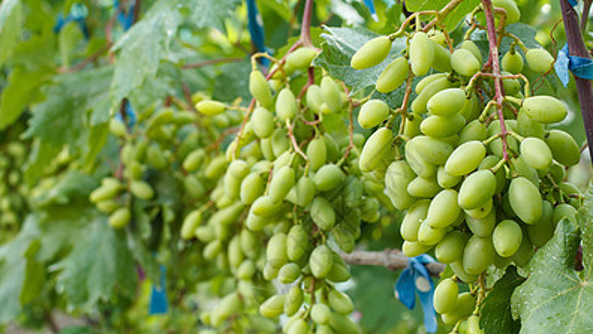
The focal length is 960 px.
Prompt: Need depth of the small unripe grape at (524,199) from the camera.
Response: Depth: 0.405 meters.

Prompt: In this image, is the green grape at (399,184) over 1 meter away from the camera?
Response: nope

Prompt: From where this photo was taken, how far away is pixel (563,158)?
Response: Its depth is about 0.446 meters.

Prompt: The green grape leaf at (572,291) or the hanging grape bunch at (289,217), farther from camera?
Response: I think the hanging grape bunch.

